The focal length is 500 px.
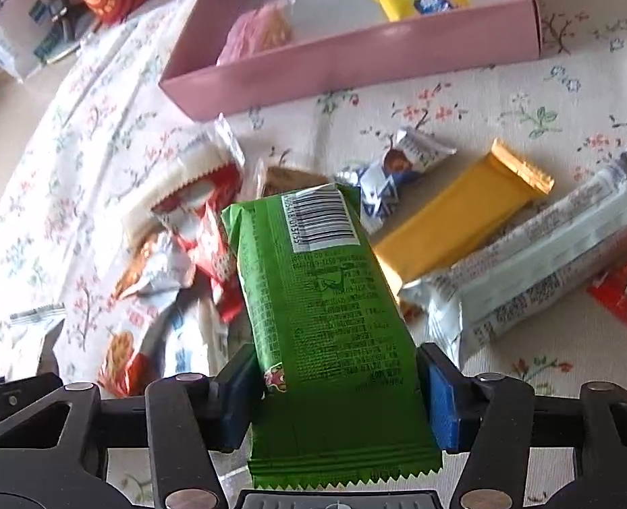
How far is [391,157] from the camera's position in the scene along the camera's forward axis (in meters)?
0.249

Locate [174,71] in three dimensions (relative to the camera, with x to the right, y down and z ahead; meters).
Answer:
(-0.103, -0.133, 0.341)

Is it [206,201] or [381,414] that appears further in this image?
[206,201]

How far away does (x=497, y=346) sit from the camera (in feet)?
0.663

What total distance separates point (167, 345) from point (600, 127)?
0.835 ft

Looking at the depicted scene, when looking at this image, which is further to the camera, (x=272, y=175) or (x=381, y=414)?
(x=272, y=175)

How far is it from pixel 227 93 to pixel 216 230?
0.127 m

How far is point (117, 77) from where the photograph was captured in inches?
18.65

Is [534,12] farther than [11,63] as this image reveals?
No

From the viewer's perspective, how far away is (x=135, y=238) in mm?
319

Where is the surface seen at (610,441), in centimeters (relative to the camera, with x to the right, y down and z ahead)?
(4.5, 3.0, 6.4)

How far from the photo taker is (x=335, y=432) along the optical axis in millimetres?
107

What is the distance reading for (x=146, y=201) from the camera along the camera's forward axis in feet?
1.055

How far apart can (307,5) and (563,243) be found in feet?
0.993

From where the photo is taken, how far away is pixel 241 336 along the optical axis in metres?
0.252

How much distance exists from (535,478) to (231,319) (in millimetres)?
162

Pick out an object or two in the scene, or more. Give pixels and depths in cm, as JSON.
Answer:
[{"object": "long silver-blue packet", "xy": [555, 254], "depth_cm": 18.1}, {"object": "green snack packet", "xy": [333, 321], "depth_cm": 12.4}, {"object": "pink box", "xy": [339, 58], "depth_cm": 29.0}, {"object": "orange bar", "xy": [461, 214], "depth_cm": 22.8}, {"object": "pink packet", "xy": [258, 32], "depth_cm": 33.5}]

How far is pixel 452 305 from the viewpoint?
188 millimetres
